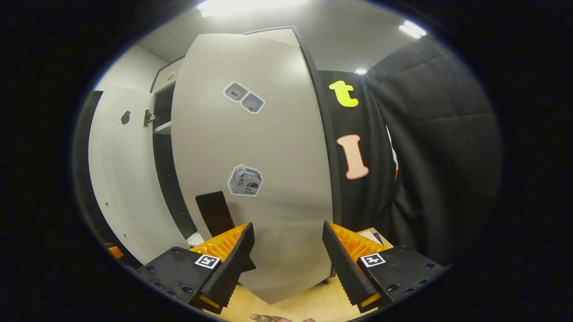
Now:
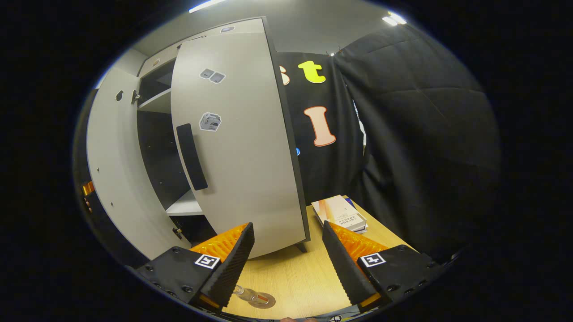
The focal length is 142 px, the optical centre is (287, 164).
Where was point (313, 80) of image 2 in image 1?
[345, 103]
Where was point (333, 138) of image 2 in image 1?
[365, 170]
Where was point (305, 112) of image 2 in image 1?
[338, 141]
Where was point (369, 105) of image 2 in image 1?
[402, 132]
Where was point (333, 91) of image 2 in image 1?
[366, 117]
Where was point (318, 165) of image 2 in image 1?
[348, 198]
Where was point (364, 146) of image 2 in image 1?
[396, 177]
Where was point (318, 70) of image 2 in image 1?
[349, 92]
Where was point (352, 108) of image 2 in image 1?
[386, 135]
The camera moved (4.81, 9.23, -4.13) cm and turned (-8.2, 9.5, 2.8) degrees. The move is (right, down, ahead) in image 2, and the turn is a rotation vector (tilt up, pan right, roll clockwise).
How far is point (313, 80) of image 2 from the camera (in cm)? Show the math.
Match in image 1: (345, 103)
Lens distortion: too large to triangulate
Estimated depth ≈ 88.2 cm
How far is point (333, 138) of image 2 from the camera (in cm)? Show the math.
Match in image 1: (365, 170)
Lens distortion: too large to triangulate
Estimated depth ≈ 93.3 cm
